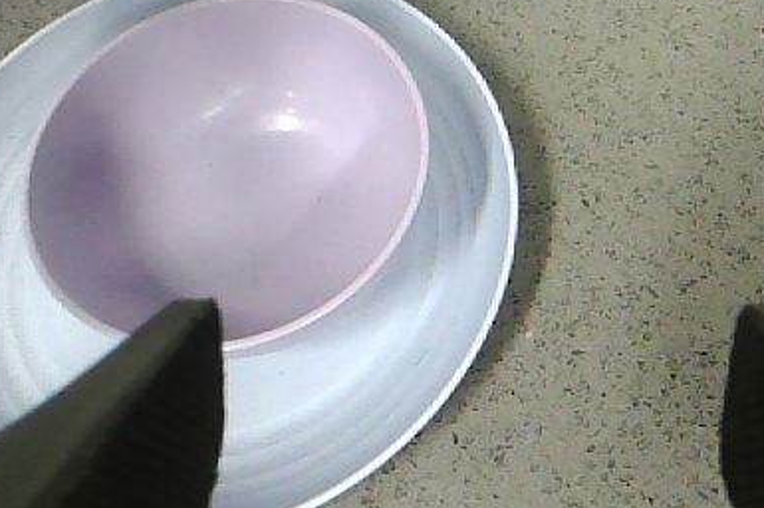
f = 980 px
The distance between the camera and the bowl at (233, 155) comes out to 38 cm.
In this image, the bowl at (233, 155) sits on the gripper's left.
